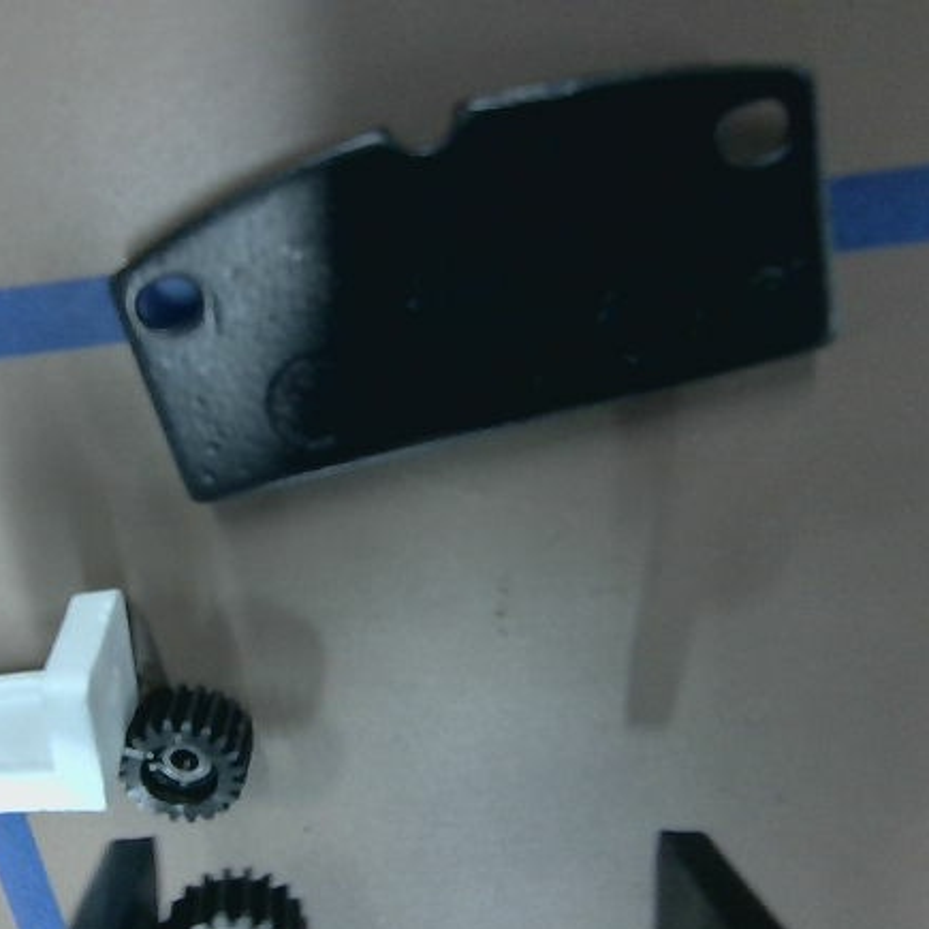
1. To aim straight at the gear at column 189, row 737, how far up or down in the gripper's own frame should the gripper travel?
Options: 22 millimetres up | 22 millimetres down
22 millimetres up
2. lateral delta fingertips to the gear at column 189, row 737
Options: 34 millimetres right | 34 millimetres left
34 millimetres left
